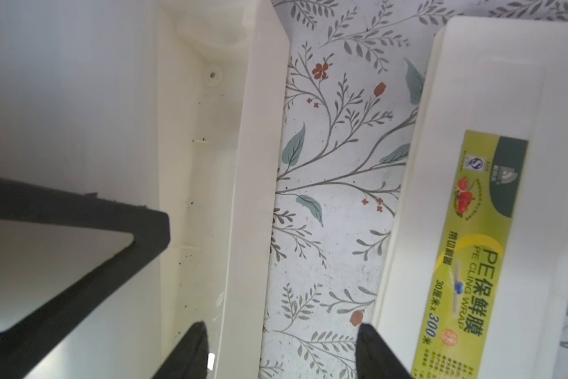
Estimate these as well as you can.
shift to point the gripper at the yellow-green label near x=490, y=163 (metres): 0.11 right, 0.02 up
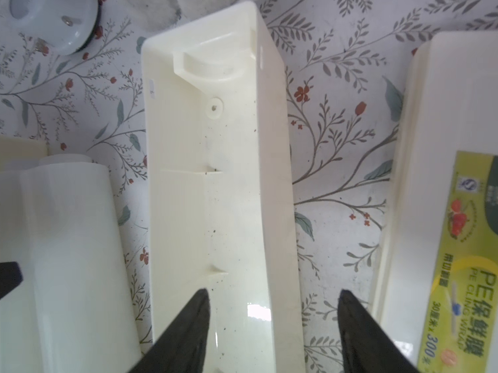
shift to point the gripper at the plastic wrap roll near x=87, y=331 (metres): 0.17 left, 0.12 down
